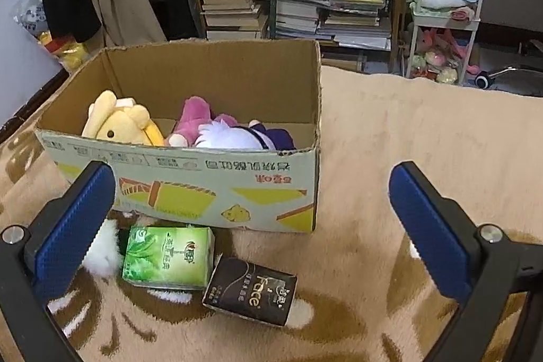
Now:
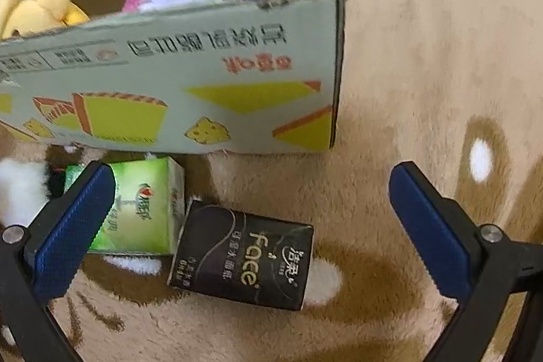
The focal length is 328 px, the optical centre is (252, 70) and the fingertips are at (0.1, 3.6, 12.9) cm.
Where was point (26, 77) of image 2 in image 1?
[122, 165]
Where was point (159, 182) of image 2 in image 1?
[201, 241]
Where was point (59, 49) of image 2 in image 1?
[160, 157]
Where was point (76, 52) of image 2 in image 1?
[171, 160]
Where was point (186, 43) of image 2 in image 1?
[238, 165]
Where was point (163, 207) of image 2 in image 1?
[202, 257]
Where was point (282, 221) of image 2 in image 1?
[277, 271]
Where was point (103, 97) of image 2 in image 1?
[175, 186]
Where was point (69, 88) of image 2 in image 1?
[154, 177]
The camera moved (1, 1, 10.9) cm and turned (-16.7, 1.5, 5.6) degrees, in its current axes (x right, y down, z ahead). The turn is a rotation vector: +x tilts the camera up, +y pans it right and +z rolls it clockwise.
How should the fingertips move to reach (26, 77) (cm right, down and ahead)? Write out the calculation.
In image 1: (122, 165)
Lens distortion: too large to triangulate
Estimated depth ≈ 13.5 cm
Right of the camera ≈ -11.3 cm
Down from the camera ≈ 0.4 cm
Offset = (right, down, depth) − fingertips = (-11.3, 0.4, 13.5) − (0.1, 3.6, 12.9) = (-11.4, -3.2, 0.6) cm
Would the fingertips close on that exact spot? no
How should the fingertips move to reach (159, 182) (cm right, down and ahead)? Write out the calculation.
In image 1: (201, 241)
Lens distortion: large, but it has little effect on this depth
Without the rotation = (201, 241) rotated by (16.7, -1.5, -5.6) degrees = (209, 137)
Parallax in x = 209 − 159 = 50 px
Pixels from centre = 209 − 252 = -43 px
Depth = (focal length × move right − pixels from centre × move ahead) / parallax = (328 × 1 − (-43) × 10.9) / 50 = (328 − (-468.7)) / 50 = 796.7 / 50 = 15.9 cm
Right of the camera ≈ -4.8 cm
Down from the camera ≈ 5.9 cm
Offset = (right, down, depth) − fingertips = (-4.8, 5.9, 15.9) − (0.1, 3.6, 12.9) = (-4.9, 2.3, 3.0) cm
Would the fingertips close on that exact spot? no
